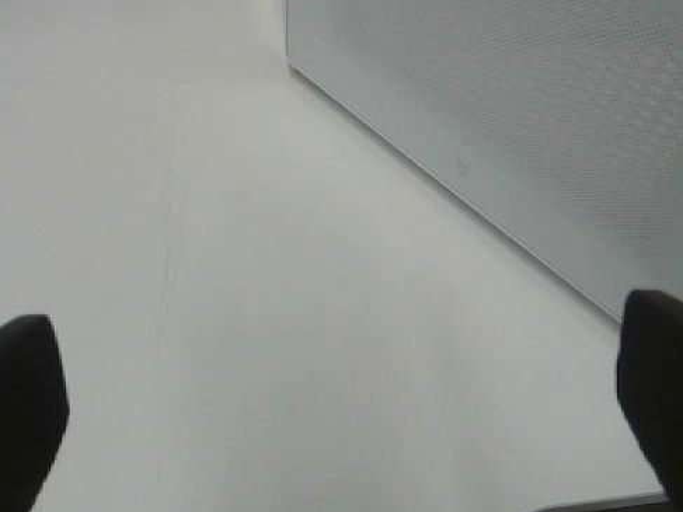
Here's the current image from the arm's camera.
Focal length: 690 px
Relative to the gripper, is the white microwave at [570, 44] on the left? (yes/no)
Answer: no
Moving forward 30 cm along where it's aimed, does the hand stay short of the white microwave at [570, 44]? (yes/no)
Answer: no
